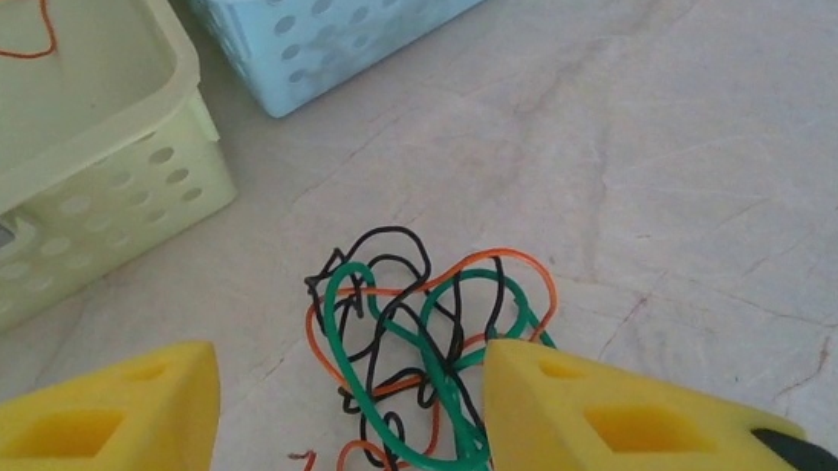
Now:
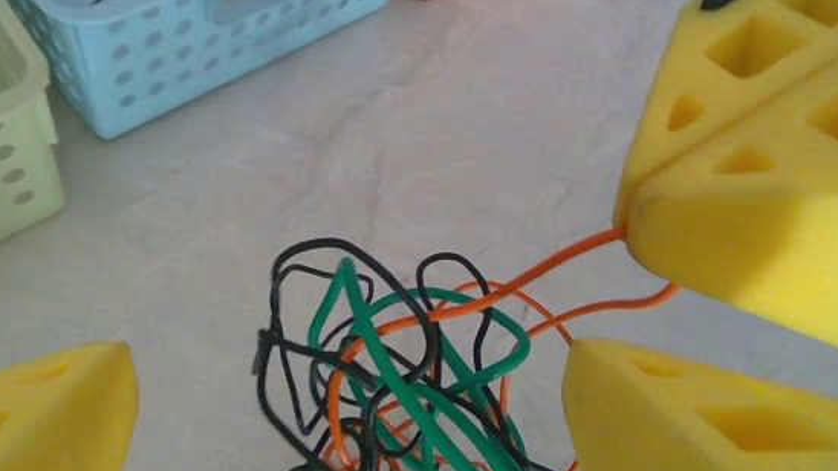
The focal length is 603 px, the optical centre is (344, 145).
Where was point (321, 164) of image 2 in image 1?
[528, 143]
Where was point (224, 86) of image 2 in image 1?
[407, 46]
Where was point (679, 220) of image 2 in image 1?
moved
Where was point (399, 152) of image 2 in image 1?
[632, 125]
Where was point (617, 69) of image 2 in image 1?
out of view
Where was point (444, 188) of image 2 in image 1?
[695, 176]
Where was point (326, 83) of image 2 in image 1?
[532, 35]
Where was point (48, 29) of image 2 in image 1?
[205, 3]
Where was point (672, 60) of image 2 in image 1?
moved
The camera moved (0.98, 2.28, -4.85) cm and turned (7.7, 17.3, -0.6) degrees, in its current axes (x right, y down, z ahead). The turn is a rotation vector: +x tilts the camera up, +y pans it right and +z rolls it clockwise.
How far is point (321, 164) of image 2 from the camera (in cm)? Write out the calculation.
Same point in image 1: (528, 143)
Lens distortion: small
Without the rotation = (528, 143) rotated by (-7.7, -17.3, 0.6) degrees = (341, 224)
Disparity in y = 224 - 164 = 60 px
Pixels from centre = 224 - 145 = 79 px
Depth = (focal length * move down - pixels from centre * move ahead) / disparity = (603 * 2.28 - 79 * (-4.85)) / 60 = (1374.84 - (-383.15)) / 60 = 1757.99 / 60 = 29.3 cm
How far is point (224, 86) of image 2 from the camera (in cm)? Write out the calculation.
Same point in image 1: (407, 46)
Lens distortion: small
Without the rotation = (407, 46) rotated by (-7.7, -17.3, 0.6) degrees = (224, 127)
Disparity in y = 127 - 86 = 41 px
Pixels from centre = 127 - 145 = -18 px
Depth = (focal length * move down - pixels from centre * move ahead) / disparity = (603 * 2.28 - (-18) * (-4.85)) / 41 = (1374.84 - 87.3) / 41 = 1287.54 / 41 = 31.4 cm
